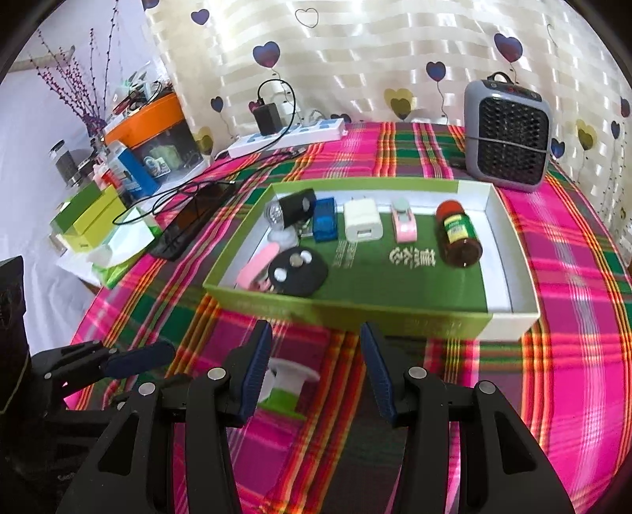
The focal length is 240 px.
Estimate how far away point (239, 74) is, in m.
0.419
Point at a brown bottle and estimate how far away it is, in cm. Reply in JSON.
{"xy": [459, 245], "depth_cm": 15.5}
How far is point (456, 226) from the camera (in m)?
0.162
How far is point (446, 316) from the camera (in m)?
0.118
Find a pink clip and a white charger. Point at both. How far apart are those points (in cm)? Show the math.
Pink clip: pixel (249, 277), depth: about 18.8 cm
White charger: pixel (363, 222), depth: about 20.4 cm
Gap across the image: about 10.5 cm
Depth gap = 20.4 - 18.8 = 1.6 cm
Total distance = sqrt(gap across the image^2 + depth gap^2) = sqrt(10.5^2 + 1.6^2) = 10.6 cm
